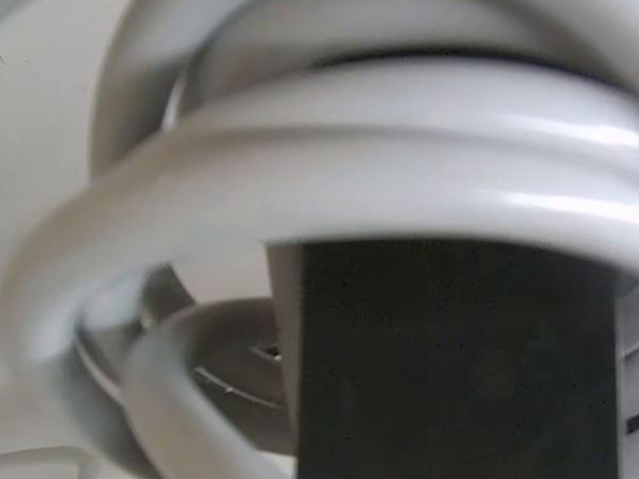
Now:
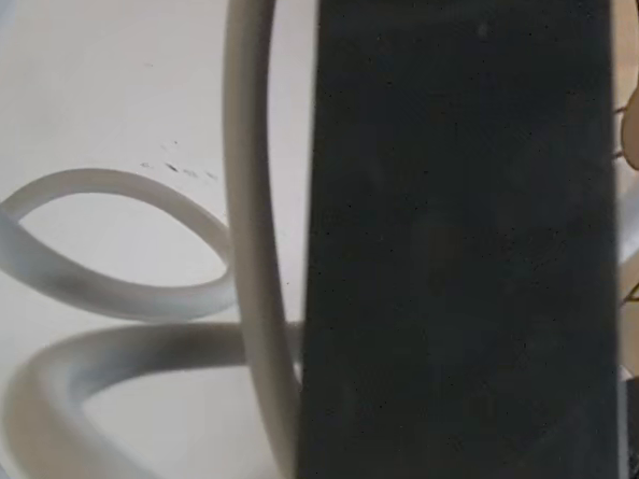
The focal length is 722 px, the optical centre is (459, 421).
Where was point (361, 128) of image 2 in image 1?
moved
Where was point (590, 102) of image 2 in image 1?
moved
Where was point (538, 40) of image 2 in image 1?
moved
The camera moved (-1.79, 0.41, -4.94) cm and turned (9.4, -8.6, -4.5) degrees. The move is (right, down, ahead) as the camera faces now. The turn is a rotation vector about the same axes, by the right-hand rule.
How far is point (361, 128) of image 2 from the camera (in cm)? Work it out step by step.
Same point in image 1: it moved, so can't triangulate
Depth by eye ≈ 6.6 cm
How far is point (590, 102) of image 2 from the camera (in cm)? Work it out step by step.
Same point in image 1: it moved, so can't triangulate
Depth by eye ≈ 6.6 cm
